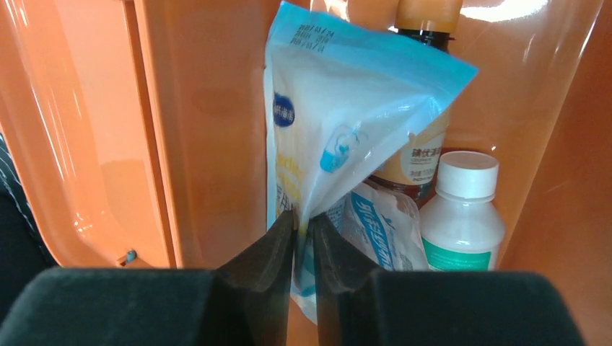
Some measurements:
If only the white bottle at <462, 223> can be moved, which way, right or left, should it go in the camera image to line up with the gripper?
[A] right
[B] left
[B] left
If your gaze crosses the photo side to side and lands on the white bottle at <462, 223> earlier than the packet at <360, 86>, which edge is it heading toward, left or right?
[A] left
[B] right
[A] left
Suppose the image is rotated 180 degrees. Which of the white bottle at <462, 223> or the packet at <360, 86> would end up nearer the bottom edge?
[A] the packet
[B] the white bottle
[A] the packet
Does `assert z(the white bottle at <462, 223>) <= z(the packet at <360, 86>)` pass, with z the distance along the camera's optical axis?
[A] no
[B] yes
[A] no
